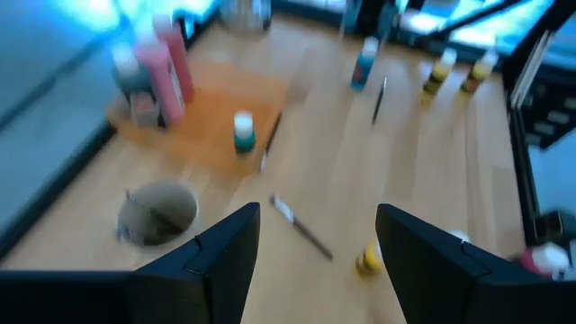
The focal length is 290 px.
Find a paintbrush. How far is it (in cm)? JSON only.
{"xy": [279, 203], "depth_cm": 46.3}
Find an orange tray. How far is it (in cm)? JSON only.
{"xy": [232, 90], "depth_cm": 57.5}
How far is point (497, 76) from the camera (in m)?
0.70
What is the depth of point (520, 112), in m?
0.63
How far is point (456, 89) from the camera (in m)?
0.66
